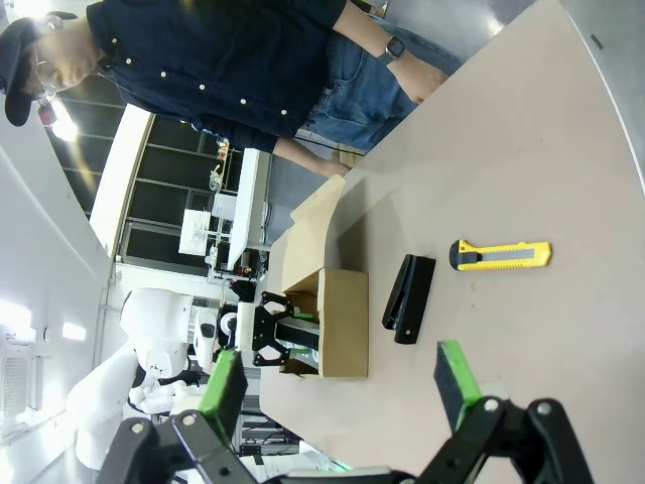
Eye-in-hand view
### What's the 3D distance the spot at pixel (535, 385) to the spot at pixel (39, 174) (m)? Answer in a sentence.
The distance of the spot at pixel (535, 385) from the spot at pixel (39, 174) is about 3.394 metres.

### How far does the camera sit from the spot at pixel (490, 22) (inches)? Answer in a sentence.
The camera is separated from the spot at pixel (490, 22) by 51.6 inches.

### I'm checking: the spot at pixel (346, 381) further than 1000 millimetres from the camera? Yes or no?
No.

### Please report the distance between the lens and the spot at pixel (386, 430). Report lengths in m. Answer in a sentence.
In camera coordinates, the spot at pixel (386, 430) has a depth of 0.503 metres.

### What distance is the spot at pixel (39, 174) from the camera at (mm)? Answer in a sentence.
The spot at pixel (39, 174) has a depth from the camera of 2356 millimetres.

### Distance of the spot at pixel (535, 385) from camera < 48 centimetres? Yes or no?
Yes.

